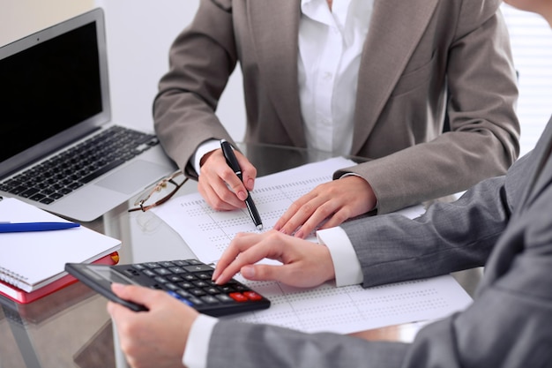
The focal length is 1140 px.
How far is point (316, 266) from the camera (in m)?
1.212
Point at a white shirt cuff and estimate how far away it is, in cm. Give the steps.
Position in the image: (341, 256)
Endpoints: (328, 229), (355, 284)
Apparent span = √((355 - 328)² + (284 - 229)²) = 61 px
Real span ≈ 6.7 cm
Depth = focal length × real span / apparent span = 1140 × 6.7 / 61 = 125.2 cm
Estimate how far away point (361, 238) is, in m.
1.249
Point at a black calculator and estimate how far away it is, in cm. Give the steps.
Position in the image: (175, 284)
Endpoints: (65, 268), (268, 300)
Apparent span = √((268 - 65)² + (300 - 268)²) = 206 px
Real span ≈ 21.0 cm
Depth = focal length × real span / apparent span = 1140 × 21.0 / 206 = 116.2 cm
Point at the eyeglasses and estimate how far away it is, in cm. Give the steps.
Position in the image: (160, 192)
Endpoints: (129, 211), (184, 176)
Apparent span = √((184 - 129)² + (211 - 176)²) = 65 px
Real span ≈ 8.5 cm
Depth = focal length × real span / apparent span = 1140 × 8.5 / 65 = 149.1 cm
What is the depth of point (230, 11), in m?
1.681
